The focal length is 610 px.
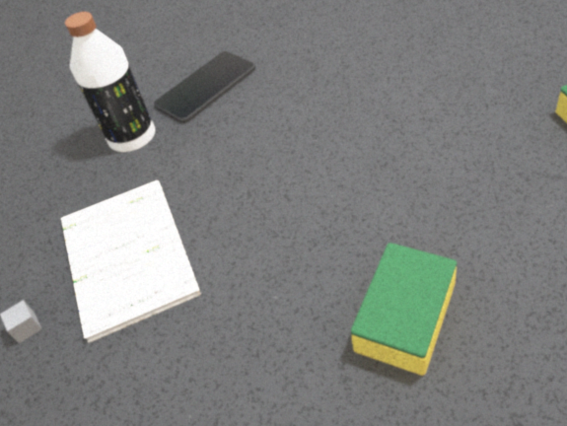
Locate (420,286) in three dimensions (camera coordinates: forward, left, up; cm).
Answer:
(54.1, -12.2, -6.5)

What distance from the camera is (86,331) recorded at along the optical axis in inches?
23.57

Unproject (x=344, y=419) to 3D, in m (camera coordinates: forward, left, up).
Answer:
(0.514, -0.051, -0.173)

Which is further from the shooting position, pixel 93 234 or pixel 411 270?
pixel 93 234

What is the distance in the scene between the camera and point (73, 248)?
2.201 feet

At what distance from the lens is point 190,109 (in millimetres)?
799

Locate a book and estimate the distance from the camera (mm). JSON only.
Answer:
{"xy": [126, 260], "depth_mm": 648}

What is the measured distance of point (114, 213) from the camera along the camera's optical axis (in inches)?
27.41

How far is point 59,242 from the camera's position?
0.69 m

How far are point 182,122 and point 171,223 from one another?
0.585 feet

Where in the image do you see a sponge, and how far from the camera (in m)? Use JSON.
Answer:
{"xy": [404, 308], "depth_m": 0.530}

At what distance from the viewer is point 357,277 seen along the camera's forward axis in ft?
1.97

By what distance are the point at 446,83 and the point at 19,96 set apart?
61.4 centimetres

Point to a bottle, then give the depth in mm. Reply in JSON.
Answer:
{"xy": [108, 86], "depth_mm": 701}

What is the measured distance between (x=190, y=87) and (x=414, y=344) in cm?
49.2

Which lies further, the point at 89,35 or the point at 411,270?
the point at 89,35

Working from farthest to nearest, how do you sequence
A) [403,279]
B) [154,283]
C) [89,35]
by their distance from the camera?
[89,35] → [154,283] → [403,279]

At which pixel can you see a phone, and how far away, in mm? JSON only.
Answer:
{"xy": [204, 87], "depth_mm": 827}

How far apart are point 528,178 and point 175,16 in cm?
61.8

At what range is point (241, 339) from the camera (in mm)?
578

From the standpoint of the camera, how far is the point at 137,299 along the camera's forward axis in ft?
2.02
